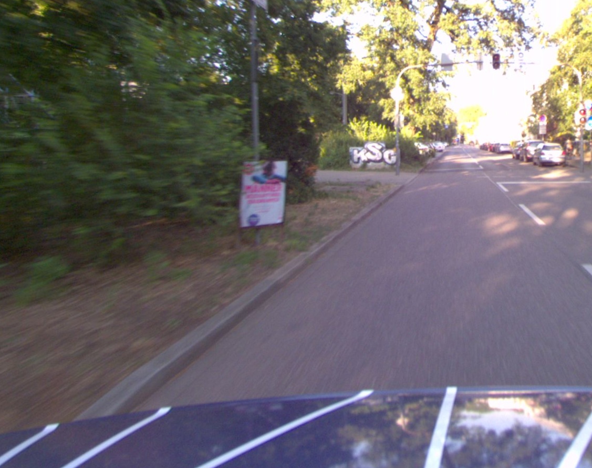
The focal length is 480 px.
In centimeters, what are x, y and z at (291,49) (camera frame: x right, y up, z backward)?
(-9, 386, -1017)

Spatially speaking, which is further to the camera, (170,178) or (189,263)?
(189,263)

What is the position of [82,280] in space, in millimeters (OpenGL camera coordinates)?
(-1902, -384, -5690)

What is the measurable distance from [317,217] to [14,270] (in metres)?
4.83

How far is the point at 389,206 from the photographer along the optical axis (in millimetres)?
12839

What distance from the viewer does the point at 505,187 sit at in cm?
1547

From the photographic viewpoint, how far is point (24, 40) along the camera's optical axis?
4704mm

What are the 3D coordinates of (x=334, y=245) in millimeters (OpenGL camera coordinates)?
(670, -188, -8009)

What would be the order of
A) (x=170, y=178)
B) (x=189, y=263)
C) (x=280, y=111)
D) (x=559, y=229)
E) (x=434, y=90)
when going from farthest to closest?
(x=434, y=90)
(x=280, y=111)
(x=559, y=229)
(x=189, y=263)
(x=170, y=178)

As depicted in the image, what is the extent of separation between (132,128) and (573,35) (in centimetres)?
3388

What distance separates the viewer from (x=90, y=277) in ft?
18.3

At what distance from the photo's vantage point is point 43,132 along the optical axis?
19.1 ft

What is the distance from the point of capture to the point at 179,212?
5.66m

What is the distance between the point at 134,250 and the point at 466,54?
94.3 feet

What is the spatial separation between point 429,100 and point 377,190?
20074 mm

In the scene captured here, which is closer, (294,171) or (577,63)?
(294,171)

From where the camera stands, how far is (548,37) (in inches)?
1166

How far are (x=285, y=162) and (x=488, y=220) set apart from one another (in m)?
4.62

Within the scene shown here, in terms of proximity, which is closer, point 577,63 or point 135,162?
point 135,162

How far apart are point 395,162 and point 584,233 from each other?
1858 cm

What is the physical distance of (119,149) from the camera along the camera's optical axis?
521 centimetres

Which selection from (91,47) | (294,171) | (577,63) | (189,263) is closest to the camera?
(91,47)

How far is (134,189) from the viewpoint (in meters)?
5.29
